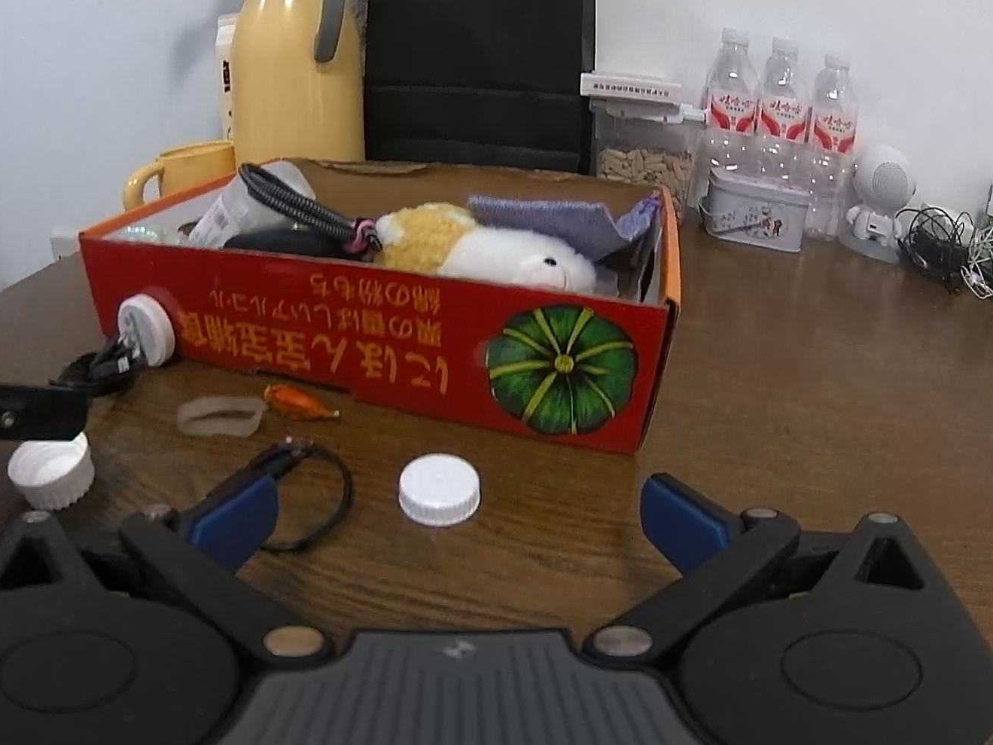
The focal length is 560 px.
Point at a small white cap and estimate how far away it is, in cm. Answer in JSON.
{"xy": [441, 486], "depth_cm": 19.7}
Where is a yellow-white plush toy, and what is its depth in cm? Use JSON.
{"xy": [432, 238], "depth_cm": 28.2}
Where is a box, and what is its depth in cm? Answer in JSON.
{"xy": [516, 360], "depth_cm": 21.7}
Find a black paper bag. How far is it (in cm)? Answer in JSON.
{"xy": [479, 10], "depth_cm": 51.8}
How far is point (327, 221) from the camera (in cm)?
29.6
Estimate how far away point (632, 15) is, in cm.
55.8
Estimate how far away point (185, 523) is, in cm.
9.1
